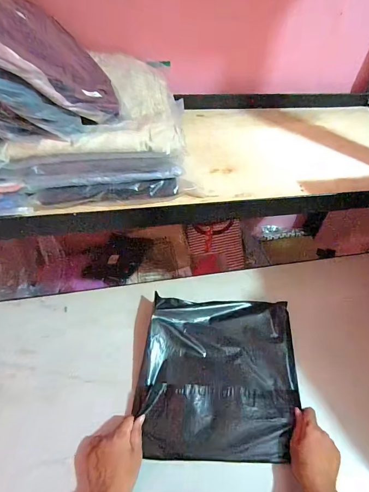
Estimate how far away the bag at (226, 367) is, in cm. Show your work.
Endpoints: (216, 301), (216, 461)
True size ≈ 29.0 cm
Size in the image = 461 - 301 = 160 px
Focal length ≈ 300 px
Distance = focal length × true size / size in the image = 300 × 29.0 / 160 = 54.4 cm
